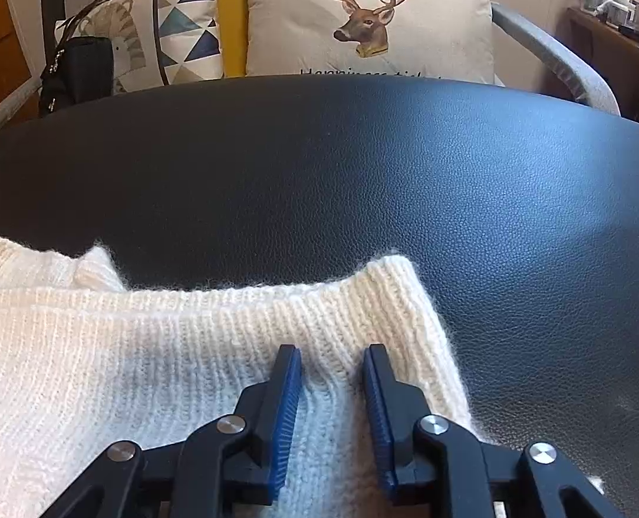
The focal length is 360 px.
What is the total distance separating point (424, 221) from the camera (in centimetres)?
17.9

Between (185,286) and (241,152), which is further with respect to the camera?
(241,152)

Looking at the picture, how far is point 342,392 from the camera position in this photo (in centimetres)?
11.6

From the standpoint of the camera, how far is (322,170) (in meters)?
0.21

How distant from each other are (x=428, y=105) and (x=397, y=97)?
27 millimetres

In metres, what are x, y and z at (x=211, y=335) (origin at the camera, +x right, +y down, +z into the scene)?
(-0.042, 0.029, 0.133)

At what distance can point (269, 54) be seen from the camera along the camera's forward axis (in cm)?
64.0

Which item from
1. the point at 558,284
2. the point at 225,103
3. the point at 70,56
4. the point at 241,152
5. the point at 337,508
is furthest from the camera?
the point at 70,56

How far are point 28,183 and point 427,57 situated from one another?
0.67 meters

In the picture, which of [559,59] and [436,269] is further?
[559,59]

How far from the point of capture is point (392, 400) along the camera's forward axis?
8.9 cm

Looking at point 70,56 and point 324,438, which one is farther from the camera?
point 70,56

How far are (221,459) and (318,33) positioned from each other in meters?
0.71

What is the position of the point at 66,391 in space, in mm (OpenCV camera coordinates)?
(-106, 55, 117)

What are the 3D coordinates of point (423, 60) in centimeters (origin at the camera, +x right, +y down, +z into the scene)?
(19.8, -38.5, 60.3)

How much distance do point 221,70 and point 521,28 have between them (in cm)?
63.8

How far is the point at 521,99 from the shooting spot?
27.2 cm

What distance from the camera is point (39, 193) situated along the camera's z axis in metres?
0.23

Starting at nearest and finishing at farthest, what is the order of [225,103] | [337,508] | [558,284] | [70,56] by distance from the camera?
1. [337,508]
2. [558,284]
3. [225,103]
4. [70,56]

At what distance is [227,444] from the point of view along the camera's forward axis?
0.236 ft

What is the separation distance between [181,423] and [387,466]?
0.08 metres

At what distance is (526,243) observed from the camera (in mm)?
165

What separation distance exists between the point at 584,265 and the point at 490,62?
65.0cm
